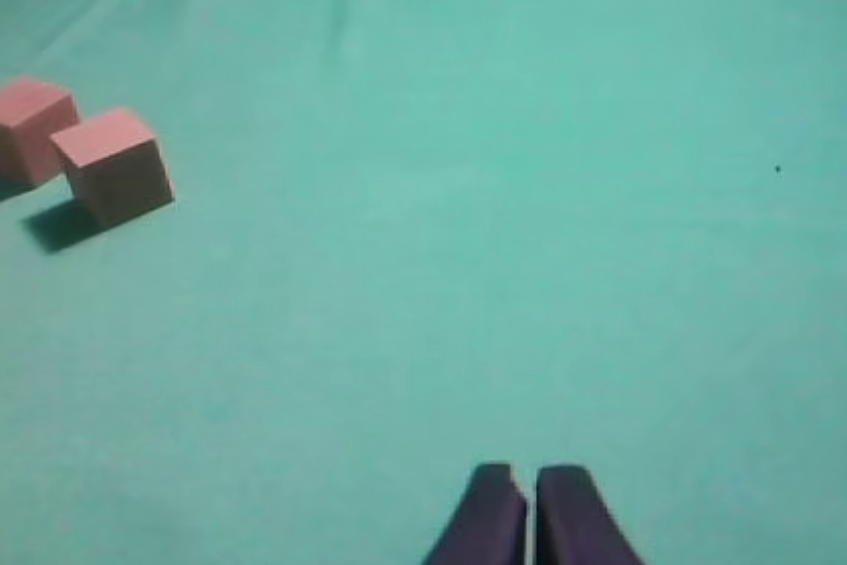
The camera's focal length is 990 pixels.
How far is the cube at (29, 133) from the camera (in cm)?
40.4
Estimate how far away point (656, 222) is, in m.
0.362
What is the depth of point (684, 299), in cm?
33.1
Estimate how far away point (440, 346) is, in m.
0.313
